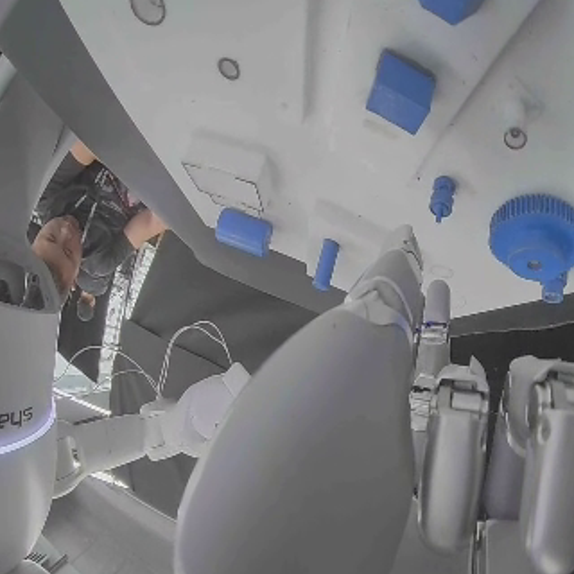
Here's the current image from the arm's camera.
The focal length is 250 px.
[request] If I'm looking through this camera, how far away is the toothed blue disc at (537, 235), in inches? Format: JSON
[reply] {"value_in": 3.5}
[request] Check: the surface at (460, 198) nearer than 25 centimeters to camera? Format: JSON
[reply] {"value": true}
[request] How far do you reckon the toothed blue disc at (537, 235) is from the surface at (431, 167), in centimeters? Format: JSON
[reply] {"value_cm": 7.1}
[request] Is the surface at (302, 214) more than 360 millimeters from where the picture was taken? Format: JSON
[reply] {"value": false}
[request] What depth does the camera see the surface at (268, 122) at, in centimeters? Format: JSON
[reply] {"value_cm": 14.5}
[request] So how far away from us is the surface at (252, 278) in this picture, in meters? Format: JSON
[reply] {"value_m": 0.666}
